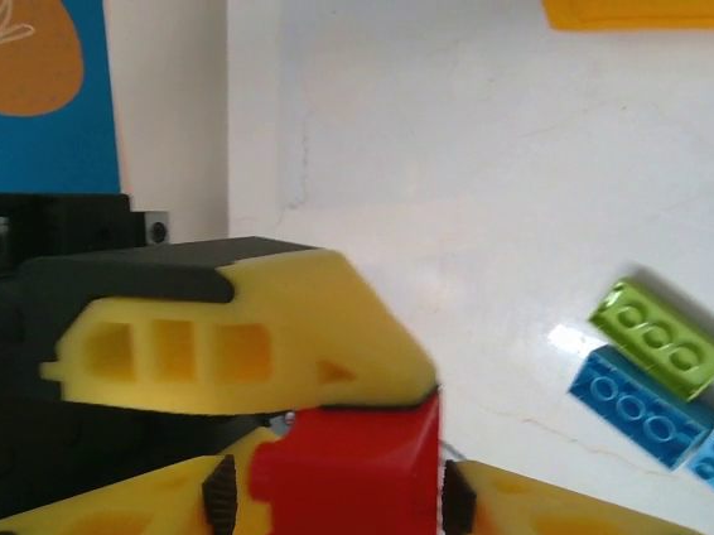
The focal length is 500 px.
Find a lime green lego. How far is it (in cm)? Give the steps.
Location: (654, 335)
Edge pixels: (641, 366), (680, 315)
Size in pixels = sqrt((680 - 641)^2 + (366 - 315)^2) = 64 px
Actual size ≈ 3.3 cm
Distance = focal length * actual size / size in pixels = 500 * 3.3 / 64 = 25.8 cm
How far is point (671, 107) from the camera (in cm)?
24.2
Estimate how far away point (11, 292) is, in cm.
8.7
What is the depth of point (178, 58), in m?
0.662
